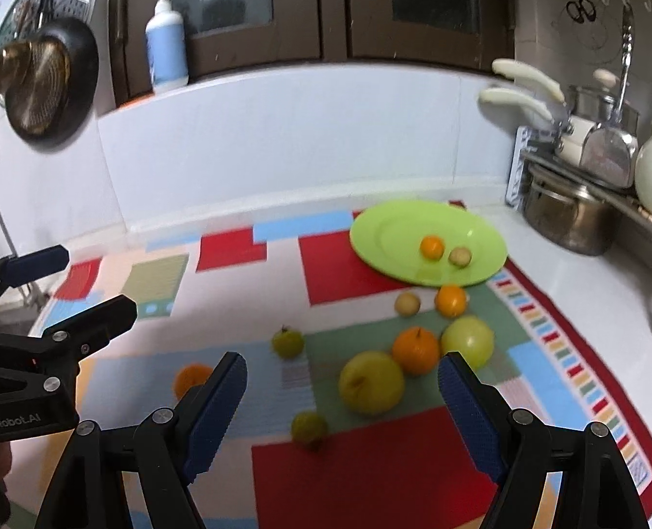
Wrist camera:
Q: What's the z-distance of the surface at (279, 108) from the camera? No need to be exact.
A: about 39 centimetres
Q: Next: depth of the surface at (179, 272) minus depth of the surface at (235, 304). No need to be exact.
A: about 6 centimetres
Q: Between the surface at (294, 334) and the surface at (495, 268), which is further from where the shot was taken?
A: the surface at (495, 268)
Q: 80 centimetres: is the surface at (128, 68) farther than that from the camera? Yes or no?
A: no
